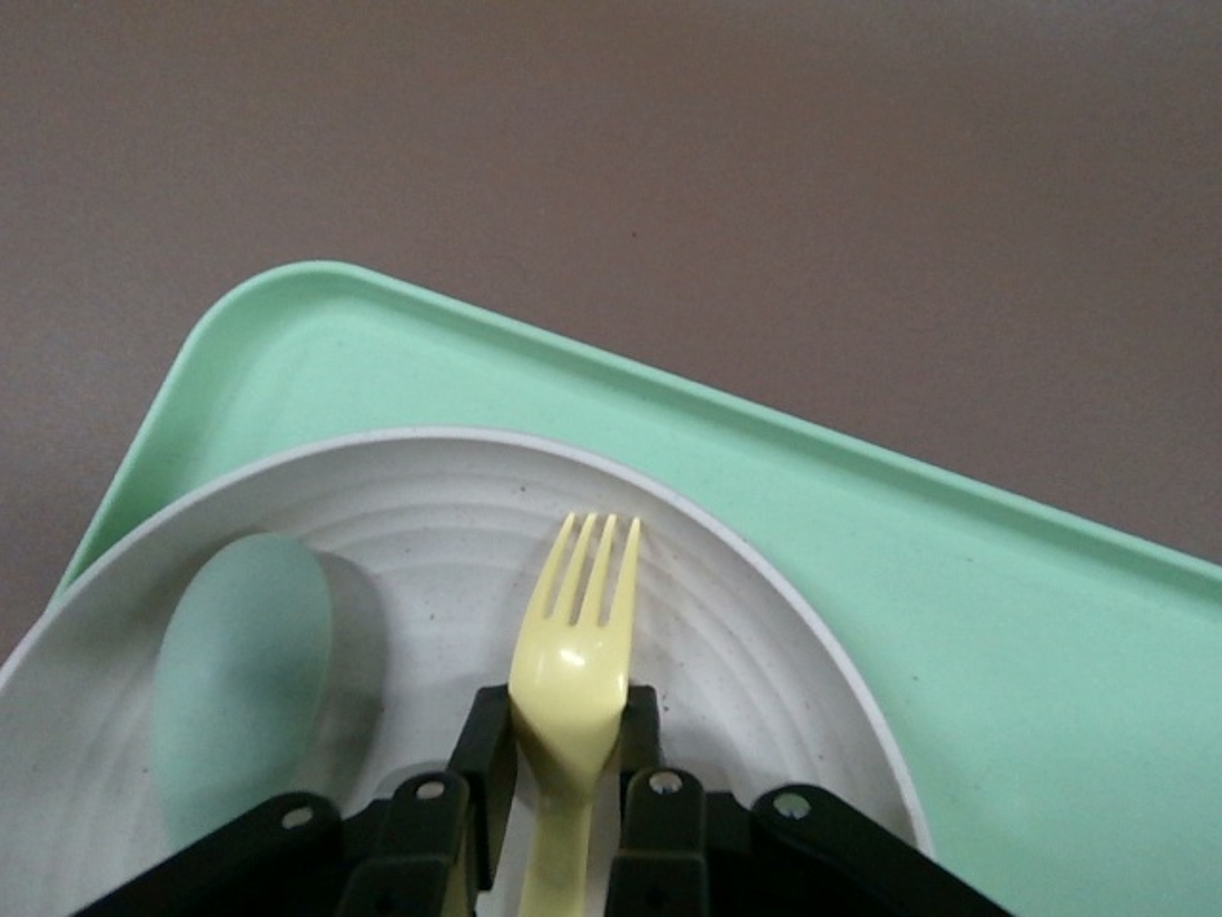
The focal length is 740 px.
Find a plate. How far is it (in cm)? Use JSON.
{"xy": [430, 524], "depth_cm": 16.7}
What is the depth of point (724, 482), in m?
0.177
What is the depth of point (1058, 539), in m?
0.166
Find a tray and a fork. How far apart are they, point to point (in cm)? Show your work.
Tray: pixel (1037, 648), depth ~ 16.4 cm
Fork: pixel (569, 660), depth ~ 15.0 cm
Offset across the image ~ 10.4 cm
Depth offset = 16.4 - 15.0 = 1.4 cm
Distance = sqrt(offset across the image**2 + depth offset**2) = sqrt(10.4**2 + 1.4**2) = 10.5 cm
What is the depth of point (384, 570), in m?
0.168
